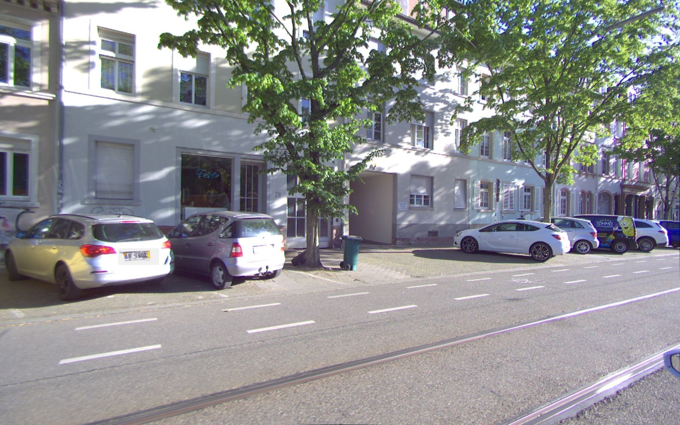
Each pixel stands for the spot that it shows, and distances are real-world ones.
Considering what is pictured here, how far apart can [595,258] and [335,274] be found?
11188 mm

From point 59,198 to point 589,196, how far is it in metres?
32.5

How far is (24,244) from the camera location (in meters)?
7.09

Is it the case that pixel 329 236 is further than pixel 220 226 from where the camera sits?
Yes

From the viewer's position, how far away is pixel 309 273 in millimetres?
8828

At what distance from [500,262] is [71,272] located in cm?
1147

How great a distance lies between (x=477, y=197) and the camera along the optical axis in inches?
802

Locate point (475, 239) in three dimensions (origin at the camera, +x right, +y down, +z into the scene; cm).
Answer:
(561, 97, 1467)

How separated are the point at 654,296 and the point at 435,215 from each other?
12212mm

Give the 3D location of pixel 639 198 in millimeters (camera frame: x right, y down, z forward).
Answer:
(27132, -1439, 31879)

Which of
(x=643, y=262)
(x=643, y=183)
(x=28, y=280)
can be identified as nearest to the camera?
(x=28, y=280)

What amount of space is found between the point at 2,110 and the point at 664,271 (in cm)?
1933

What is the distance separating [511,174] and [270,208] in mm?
15991

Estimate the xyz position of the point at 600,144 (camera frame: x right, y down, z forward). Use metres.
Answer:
(20.89, -5.47, 28.21)

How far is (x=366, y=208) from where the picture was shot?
64.0ft

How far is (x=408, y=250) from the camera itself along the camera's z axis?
546 inches

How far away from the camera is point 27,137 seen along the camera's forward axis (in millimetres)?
10249

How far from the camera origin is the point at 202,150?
1267 cm

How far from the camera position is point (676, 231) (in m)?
21.0

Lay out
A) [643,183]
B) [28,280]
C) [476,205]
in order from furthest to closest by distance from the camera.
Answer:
[643,183]
[476,205]
[28,280]

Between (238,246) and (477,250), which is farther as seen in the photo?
(477,250)

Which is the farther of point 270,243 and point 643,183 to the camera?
point 643,183

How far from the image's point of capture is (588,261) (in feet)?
41.8
